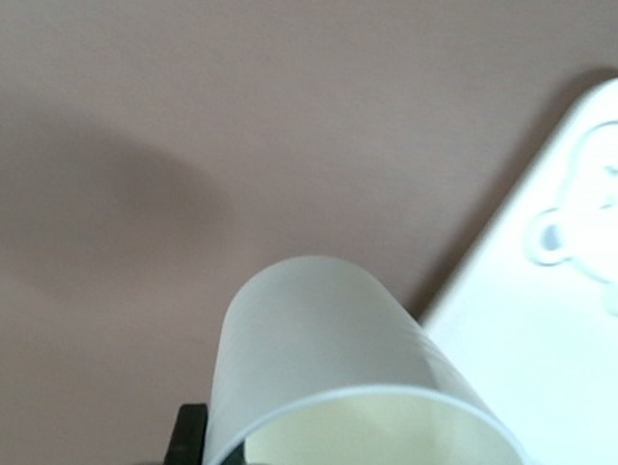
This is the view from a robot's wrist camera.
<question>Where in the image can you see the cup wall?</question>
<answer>(367, 385)</answer>
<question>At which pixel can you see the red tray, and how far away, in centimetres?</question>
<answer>No red tray in view, so I can't say.</answer>
